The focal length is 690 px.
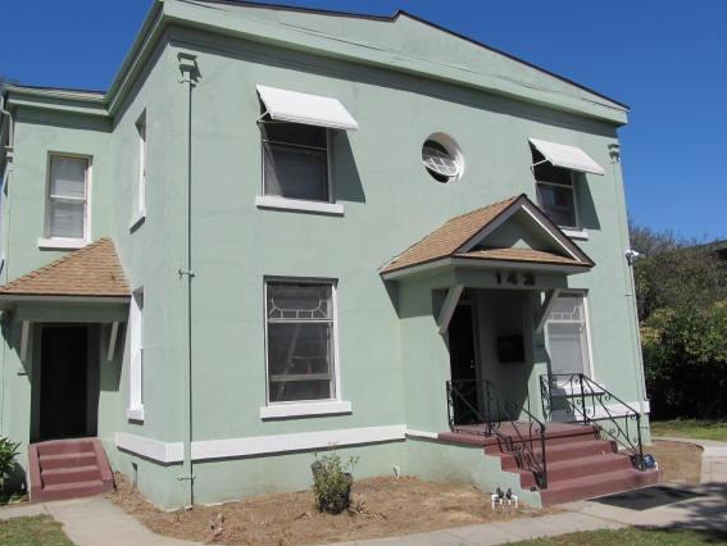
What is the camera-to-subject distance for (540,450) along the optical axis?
1047cm

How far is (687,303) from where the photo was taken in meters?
19.2

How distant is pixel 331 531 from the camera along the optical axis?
26.9 feet

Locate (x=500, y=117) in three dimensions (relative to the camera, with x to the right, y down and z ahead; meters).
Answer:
(2.77, -3.15, 13.93)

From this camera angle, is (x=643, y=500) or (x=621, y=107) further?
(x=621, y=107)

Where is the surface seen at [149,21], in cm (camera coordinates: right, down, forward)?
(-336, -396, 1067)

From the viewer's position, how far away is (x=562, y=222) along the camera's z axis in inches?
580

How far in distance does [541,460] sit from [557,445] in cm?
87

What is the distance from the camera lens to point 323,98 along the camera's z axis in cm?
1150

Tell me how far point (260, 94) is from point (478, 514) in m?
6.94

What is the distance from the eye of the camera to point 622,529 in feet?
25.8

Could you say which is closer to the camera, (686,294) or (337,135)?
(337,135)

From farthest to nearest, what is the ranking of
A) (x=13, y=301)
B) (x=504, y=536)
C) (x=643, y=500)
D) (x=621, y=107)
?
(x=621, y=107) > (x=13, y=301) > (x=643, y=500) > (x=504, y=536)

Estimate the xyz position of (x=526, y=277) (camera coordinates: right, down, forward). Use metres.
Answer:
(2.69, 0.07, 11.40)

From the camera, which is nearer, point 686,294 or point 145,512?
point 145,512

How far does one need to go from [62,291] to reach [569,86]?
11.4 metres

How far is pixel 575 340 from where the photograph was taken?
556 inches

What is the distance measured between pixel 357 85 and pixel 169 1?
3462mm

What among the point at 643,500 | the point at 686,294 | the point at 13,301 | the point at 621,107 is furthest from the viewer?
the point at 686,294

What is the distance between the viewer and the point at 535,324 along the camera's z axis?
1206 centimetres

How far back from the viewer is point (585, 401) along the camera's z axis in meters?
13.6

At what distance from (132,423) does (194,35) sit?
6.37m

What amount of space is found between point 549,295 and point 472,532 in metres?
5.06
